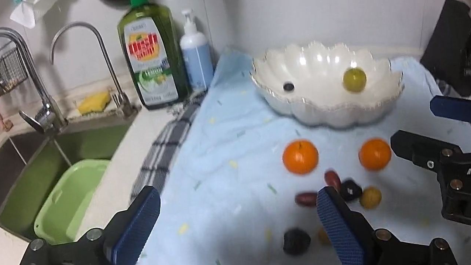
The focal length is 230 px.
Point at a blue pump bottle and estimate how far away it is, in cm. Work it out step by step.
Pixel: (197, 53)
Opposite edges: (182, 53), (210, 46)
Span in the image = sqrt((210 - 182)**2 + (53 - 46)**2) = 29 px
Actual span ~ 6.0 cm
Depth = focal length * actual span / span in the image = 230 * 6.0 / 29 = 47.6 cm
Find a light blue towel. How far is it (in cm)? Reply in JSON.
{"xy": [233, 263], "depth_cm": 19.4}
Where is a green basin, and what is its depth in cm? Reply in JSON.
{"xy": [67, 204], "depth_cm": 48.7}
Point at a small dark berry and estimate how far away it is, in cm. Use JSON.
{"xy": [289, 86], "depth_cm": 43.3}
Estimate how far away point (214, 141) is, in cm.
35.1
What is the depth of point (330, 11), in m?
0.447
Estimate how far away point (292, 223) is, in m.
0.224
